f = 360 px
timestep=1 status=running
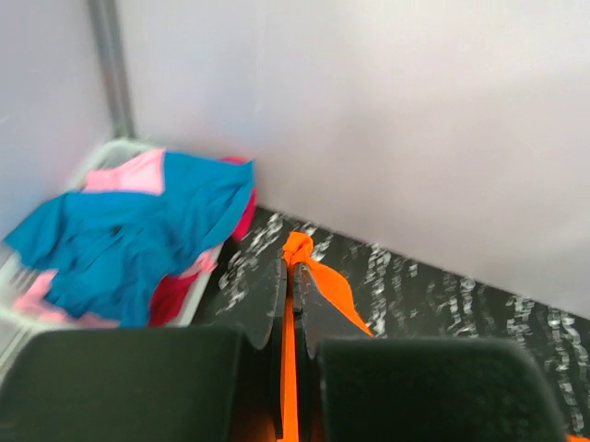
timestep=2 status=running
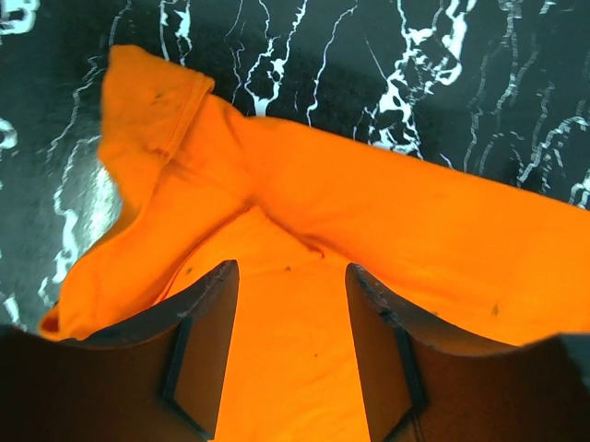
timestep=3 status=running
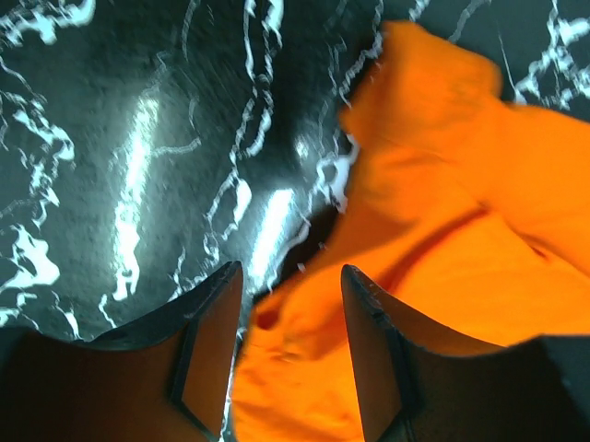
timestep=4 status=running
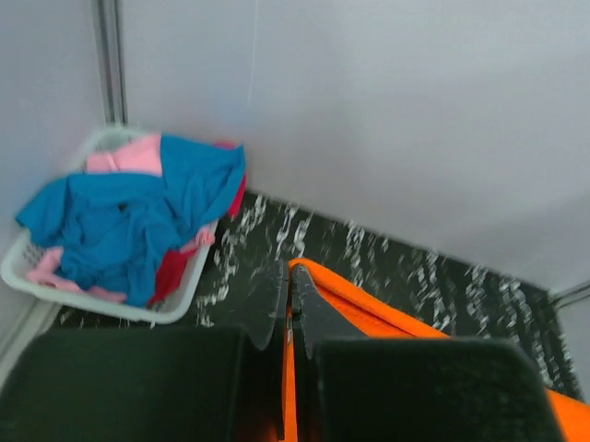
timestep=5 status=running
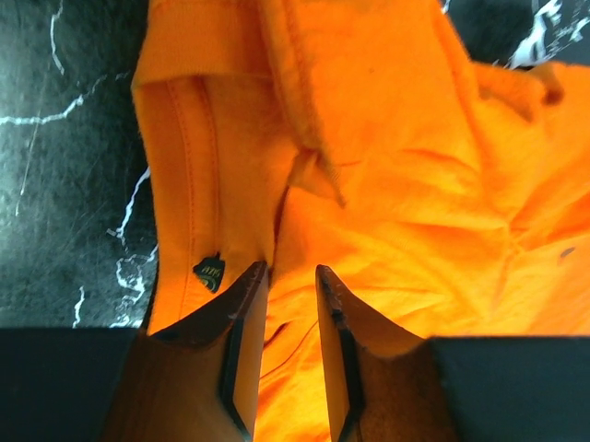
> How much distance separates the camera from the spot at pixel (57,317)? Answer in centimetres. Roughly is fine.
13
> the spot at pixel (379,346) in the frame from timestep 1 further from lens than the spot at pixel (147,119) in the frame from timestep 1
No.
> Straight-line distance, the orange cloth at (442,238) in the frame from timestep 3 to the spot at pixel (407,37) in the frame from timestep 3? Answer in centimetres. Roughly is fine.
12
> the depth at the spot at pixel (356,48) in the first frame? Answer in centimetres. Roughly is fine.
46
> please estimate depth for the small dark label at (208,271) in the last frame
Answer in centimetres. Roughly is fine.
14
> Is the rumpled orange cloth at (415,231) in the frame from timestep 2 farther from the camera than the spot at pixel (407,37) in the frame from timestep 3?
Yes.
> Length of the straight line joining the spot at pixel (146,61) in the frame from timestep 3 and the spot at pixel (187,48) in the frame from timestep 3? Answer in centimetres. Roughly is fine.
2
